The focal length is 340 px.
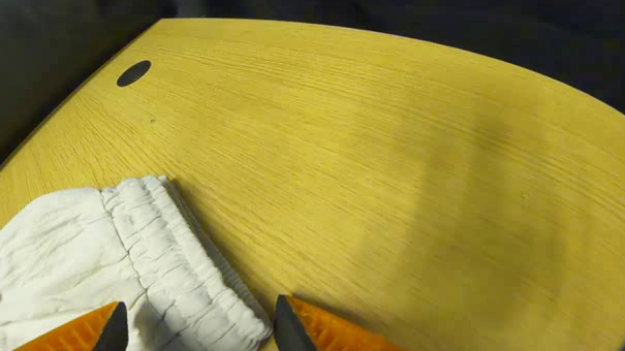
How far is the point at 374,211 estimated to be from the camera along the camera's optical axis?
0.18 meters

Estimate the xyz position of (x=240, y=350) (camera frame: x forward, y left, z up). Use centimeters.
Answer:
(12.8, 2.5, -8.9)

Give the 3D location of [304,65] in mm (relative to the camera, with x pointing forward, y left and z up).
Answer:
(282, 2, 108)

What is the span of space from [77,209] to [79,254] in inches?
1.34

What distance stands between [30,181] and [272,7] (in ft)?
2.19

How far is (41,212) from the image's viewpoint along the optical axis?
158mm

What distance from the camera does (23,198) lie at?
26.9 cm

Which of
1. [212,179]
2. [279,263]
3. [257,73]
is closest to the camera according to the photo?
[279,263]

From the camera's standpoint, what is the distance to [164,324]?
13.0cm

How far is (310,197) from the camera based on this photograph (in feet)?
0.64

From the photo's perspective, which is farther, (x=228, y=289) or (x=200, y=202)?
(x=200, y=202)

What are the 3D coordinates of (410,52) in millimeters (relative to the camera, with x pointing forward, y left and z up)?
(249, -88, 109)

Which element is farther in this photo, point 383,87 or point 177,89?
point 177,89

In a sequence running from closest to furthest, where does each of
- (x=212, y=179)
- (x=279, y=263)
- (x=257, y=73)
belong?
(x=279, y=263) → (x=212, y=179) → (x=257, y=73)

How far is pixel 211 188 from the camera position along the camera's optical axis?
218 mm

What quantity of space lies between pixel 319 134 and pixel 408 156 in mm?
64

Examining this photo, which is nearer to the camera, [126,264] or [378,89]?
[126,264]

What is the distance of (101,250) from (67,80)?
445 millimetres

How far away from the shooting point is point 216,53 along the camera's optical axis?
0.35m

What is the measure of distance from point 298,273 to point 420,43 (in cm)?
22.2

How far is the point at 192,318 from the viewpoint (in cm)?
13.2

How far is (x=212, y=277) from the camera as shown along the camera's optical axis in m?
0.14

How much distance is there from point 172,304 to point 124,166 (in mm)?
178
